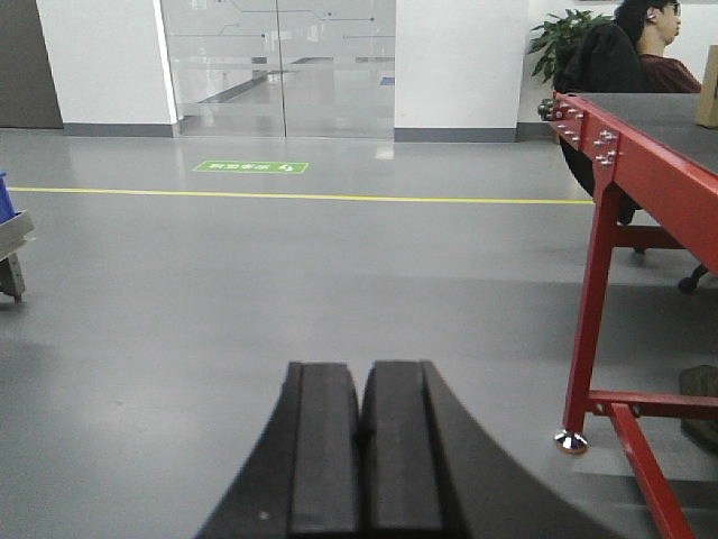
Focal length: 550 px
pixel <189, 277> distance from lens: 2.19 meters
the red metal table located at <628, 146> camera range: 1.05 meters
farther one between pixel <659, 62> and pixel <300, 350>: pixel <659, 62>
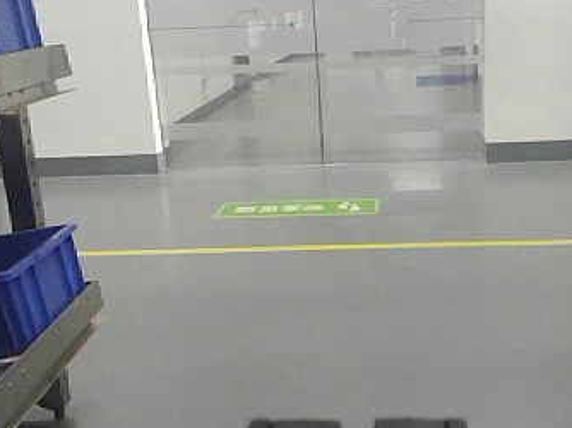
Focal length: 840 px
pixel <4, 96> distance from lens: 1.60 meters
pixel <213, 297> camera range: 2.81 meters
